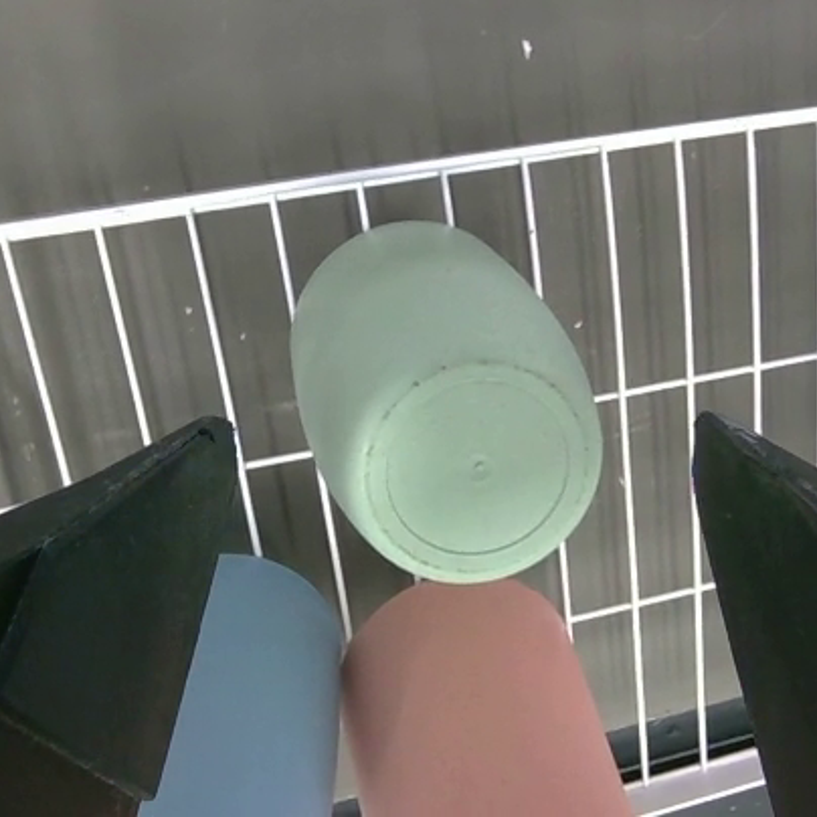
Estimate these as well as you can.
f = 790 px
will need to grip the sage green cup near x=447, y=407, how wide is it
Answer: 0.062 m.
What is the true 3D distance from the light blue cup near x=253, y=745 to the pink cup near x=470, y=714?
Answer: 0.060 m.
